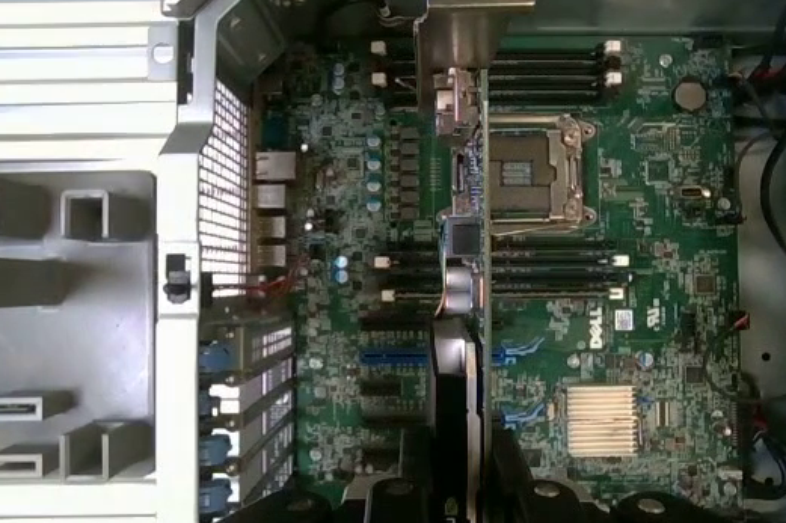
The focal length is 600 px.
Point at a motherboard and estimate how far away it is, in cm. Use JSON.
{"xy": [608, 296], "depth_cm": 37.8}
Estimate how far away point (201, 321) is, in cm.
23.6
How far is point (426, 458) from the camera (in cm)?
13.7
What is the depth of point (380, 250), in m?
0.379
